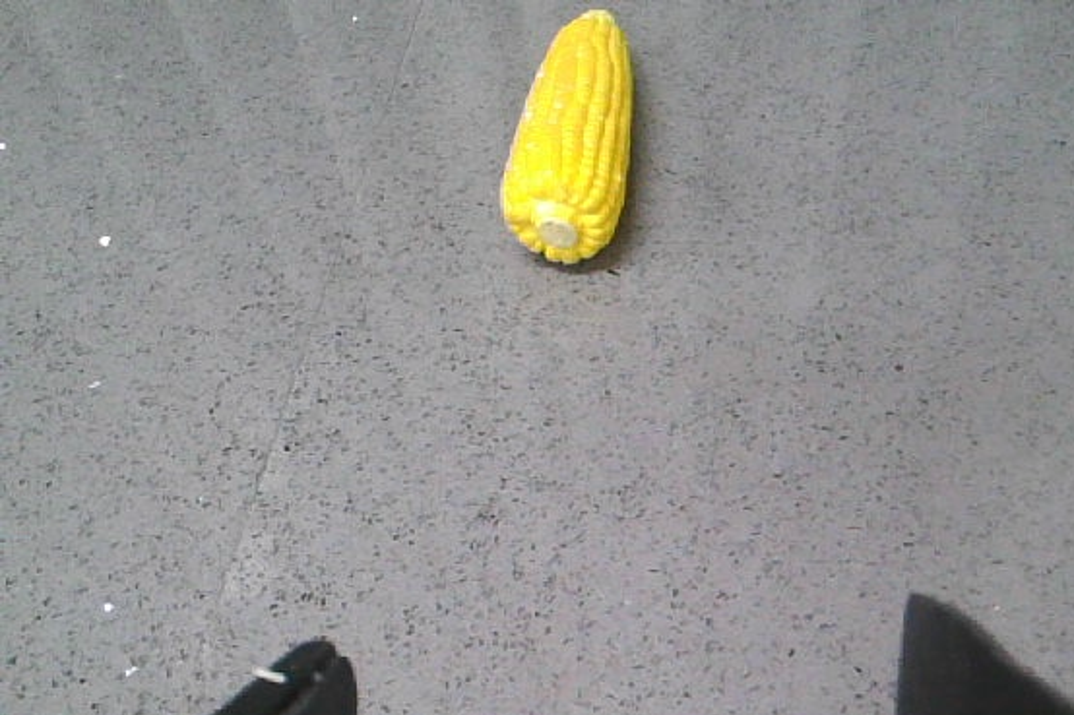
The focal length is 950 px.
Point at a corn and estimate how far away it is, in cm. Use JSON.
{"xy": [563, 192], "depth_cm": 38.7}
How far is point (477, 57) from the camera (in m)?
0.531
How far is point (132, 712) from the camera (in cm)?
29.5
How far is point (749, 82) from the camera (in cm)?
50.5
